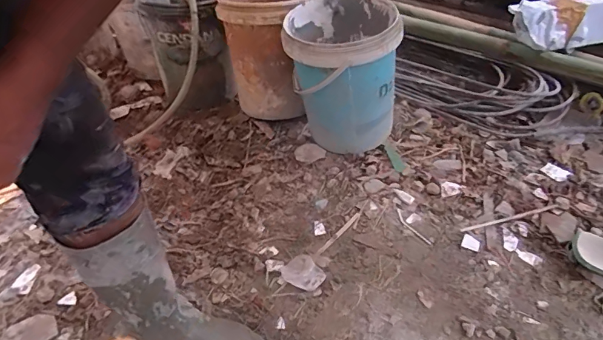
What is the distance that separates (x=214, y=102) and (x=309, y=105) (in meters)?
0.463

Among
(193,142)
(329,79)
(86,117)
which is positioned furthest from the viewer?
(193,142)

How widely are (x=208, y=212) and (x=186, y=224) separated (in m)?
0.058

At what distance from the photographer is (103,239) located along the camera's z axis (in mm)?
619

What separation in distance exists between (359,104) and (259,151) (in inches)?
14.12

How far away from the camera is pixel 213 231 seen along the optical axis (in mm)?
1050

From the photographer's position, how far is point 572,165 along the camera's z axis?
106.4 cm

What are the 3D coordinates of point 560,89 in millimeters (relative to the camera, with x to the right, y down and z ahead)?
(785, -243, 1162)

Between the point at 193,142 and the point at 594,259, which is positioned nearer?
the point at 594,259

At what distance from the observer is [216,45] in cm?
138.3

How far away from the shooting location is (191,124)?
1.417 meters

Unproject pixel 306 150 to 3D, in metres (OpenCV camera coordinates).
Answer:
(0.019, -0.060, 1.231)

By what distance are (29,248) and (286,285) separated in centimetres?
64.7

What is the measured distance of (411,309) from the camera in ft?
2.728

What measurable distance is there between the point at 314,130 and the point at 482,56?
650 millimetres

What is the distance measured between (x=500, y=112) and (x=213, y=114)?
970mm

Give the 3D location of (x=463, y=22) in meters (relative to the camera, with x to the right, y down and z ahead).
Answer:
(0.616, -0.562, 1.484)

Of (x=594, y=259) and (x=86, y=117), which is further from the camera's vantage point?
(x=594, y=259)

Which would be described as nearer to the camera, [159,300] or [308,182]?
[159,300]

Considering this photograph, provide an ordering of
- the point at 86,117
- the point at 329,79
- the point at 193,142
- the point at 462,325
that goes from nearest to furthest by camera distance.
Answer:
the point at 86,117 → the point at 462,325 → the point at 329,79 → the point at 193,142

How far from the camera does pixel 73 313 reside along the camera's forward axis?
93.8 centimetres

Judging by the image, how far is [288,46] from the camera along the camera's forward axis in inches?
39.86

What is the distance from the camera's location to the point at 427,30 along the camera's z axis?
4.953ft
